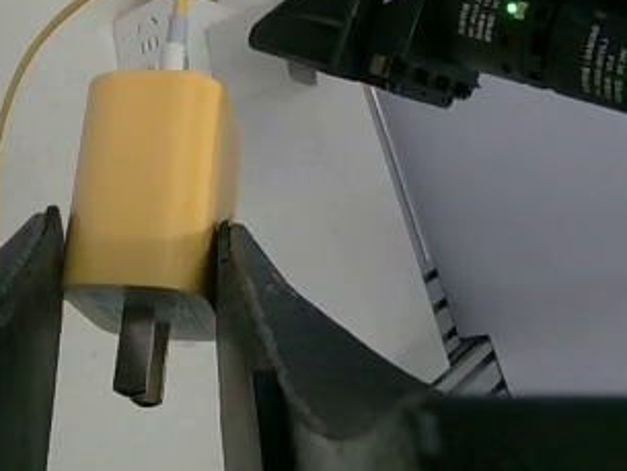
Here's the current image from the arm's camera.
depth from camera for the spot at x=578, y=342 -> I'd say 81.3cm.
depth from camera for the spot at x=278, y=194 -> I'd say 61.7cm.
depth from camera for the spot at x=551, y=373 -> I'd say 83.5cm.
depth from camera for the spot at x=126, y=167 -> I'd say 14.6cm.
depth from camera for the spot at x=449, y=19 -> I'd say 37.4cm.
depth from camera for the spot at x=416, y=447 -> I'd say 3.5cm.
